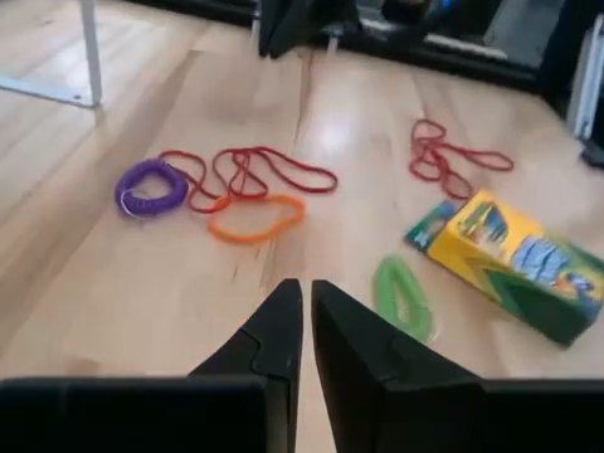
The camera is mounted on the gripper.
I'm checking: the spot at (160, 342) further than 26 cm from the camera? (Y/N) N
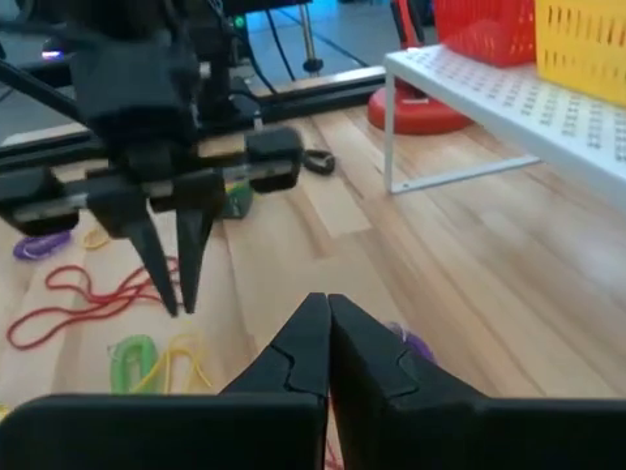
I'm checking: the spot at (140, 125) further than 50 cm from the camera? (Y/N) N
